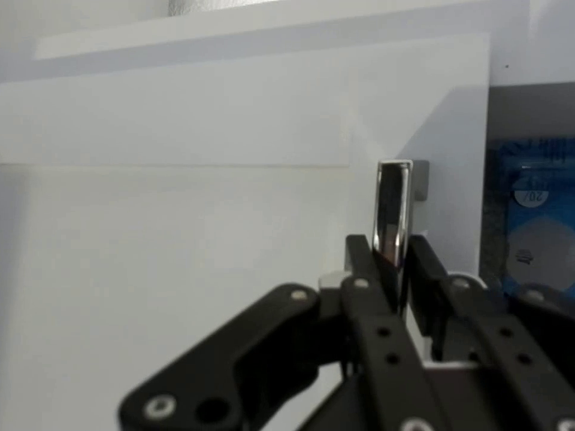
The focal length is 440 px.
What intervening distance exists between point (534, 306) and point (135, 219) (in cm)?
20.9

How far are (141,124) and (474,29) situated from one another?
184mm

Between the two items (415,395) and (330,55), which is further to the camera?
(330,55)

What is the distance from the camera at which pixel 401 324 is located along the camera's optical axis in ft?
0.33

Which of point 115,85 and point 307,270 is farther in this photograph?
point 115,85

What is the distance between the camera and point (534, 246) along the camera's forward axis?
305 mm

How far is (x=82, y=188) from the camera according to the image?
0.902ft

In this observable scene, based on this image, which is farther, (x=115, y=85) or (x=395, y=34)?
(x=115, y=85)

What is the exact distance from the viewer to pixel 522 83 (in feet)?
0.63

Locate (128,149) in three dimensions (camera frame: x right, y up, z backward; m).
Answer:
(-0.093, 0.038, -0.261)

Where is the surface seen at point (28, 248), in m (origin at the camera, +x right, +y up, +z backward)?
(-0.167, -0.021, -0.291)

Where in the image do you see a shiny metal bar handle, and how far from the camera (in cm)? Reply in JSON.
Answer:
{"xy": [393, 203], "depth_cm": 15.9}

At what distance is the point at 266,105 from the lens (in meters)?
0.22

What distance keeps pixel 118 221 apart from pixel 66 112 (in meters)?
0.08

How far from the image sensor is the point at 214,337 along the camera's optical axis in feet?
0.34

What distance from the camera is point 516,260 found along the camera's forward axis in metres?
0.31

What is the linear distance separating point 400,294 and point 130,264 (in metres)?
0.16

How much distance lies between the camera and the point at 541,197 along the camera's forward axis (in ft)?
1.00
